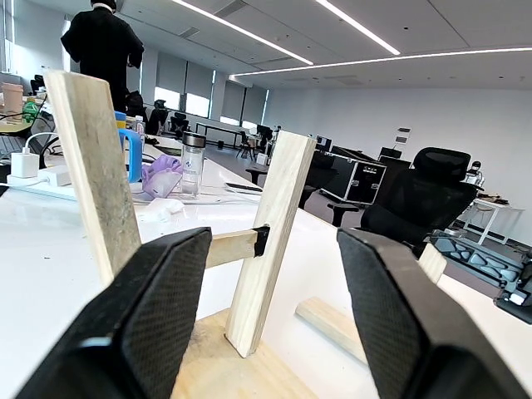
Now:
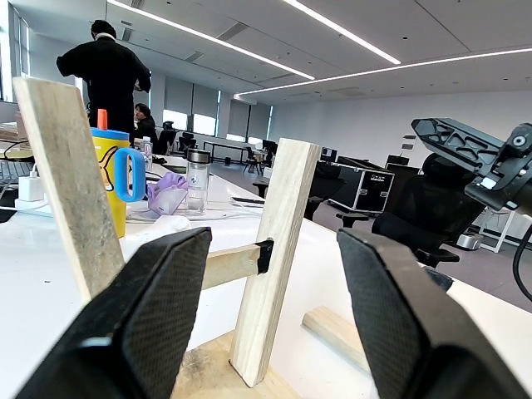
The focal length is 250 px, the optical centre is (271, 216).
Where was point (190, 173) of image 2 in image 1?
[185, 156]
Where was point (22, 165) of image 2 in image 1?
[11, 139]
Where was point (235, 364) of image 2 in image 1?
[230, 337]
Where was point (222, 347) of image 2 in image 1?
[218, 322]
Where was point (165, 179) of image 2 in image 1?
[159, 161]
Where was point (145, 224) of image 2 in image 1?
[139, 206]
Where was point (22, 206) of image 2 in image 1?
[14, 182]
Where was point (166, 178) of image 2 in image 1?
[161, 160]
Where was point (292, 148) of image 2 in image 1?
[290, 141]
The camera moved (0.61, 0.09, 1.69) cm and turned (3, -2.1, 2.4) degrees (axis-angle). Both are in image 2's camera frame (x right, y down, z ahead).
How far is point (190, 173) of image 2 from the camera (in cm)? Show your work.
Same point in image 1: (185, 156)
Lens distortion: small
With the camera's turn undone = (185, 156) rotated by (-3, 2.1, -2.4) degrees = (194, 174)
Disparity in x = 194 - 190 = 4 px, too small to triangulate
Depth by eye ~ 73.6 cm
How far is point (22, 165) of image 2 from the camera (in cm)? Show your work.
Same point in image 1: (11, 139)
Lens distortion: small
With the camera's turn undone = (11, 139) rotated by (-3, 2.1, -2.4) degrees = (30, 166)
Disparity in x = 30 - 22 = 8 px, too small to triangulate
Depth by eye ~ 94.5 cm
